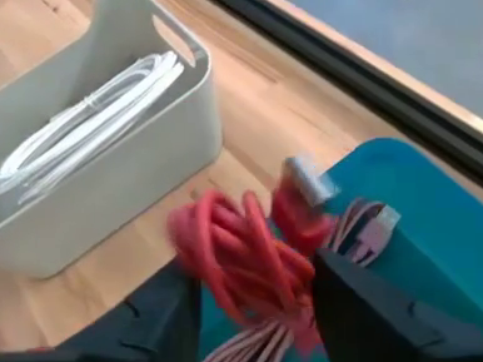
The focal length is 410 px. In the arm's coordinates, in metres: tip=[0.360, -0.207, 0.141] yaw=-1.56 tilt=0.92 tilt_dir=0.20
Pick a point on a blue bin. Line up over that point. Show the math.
Blue bin: pixel (458, 259)
Going straight down, the gripper lands at: (261, 262)
Gap right in the image ≈ 0.091 m
Gap up in the image ≈ 0.044 m
Image right, in the arm's axes = (cos(yaw), sin(yaw)) = (cos(-1.56), sin(-1.56)) = (0.011, -1.000)
Image up, in the arm's axes = (-sin(yaw), cos(yaw)) = (1.000, 0.011)
Move = gap right * image right + gap up * image up = 0.091 * (0.011, -1.000) + 0.044 * (1.000, 0.011) = (0.045, -0.091) m
Target = tip + move = (0.360, -0.207) + (0.045, -0.091) = (0.405, -0.298) m
Distance to move = sqrt(0.045^2 + (-0.091)^2) = 0.102 m
Lined up before moving (within 0.02 m)? 0.102 >= 0.02, so no
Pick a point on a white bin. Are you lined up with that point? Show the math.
White bin: pixel (30, 242)
Going straight down, the gripper lands at: (261, 262)
Gap right in the image ≈ -0.148 m
Gap up in the image ≈ 0.057 m
Image right, in the arm's axes = (cos(yaw), sin(yaw)) = (cos(-1.56), sin(-1.56)) = (0.011, -1.000)
Image up, in the arm's axes = (-sin(yaw), cos(yaw)) = (1.000, 0.011)
Move = gap right * image right + gap up * image up = -0.148 * (0.011, -1.000) + 0.057 * (1.000, 0.011) = (0.055, 0.149) m
Target = tip + move = (0.360, -0.207) + (0.055, 0.149) = (0.415, -0.058) m
Distance to move = sqrt(0.055^2 + 0.149^2) = 0.159 m
Lined up (within 0.02 m)? 0.159 >= 0.02, so no
